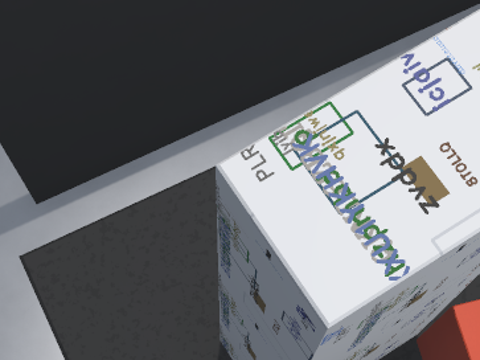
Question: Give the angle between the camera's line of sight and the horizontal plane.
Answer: ~68°

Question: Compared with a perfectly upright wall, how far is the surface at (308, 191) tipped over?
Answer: ~90°

